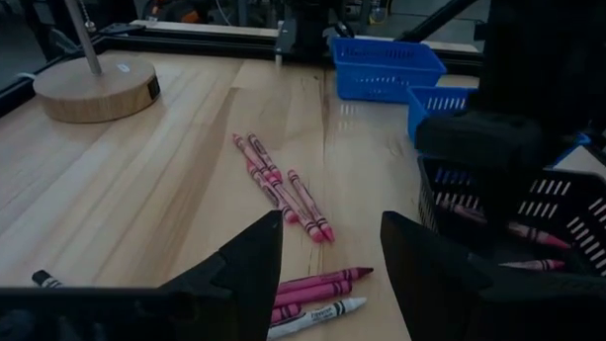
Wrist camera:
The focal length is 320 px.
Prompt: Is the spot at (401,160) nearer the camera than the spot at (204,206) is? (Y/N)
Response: N

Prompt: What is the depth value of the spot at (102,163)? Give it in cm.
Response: approx. 32.7cm

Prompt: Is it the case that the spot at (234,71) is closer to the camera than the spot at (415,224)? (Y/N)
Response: N

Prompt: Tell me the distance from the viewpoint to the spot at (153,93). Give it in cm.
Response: approx. 42.7cm

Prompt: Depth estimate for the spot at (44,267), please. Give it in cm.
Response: approx. 23.2cm

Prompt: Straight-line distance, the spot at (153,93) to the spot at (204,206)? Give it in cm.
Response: approx. 22.3cm

